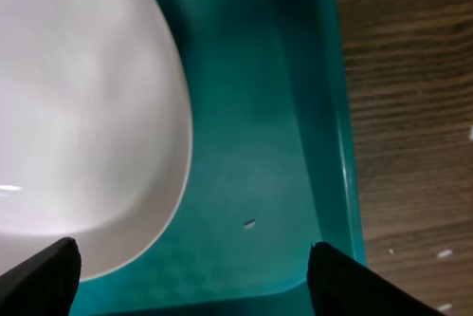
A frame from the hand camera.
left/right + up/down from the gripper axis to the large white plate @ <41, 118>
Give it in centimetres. 6.3 cm left and 2.6 cm up.
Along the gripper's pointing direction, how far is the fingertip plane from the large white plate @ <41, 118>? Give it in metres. 0.049 m.
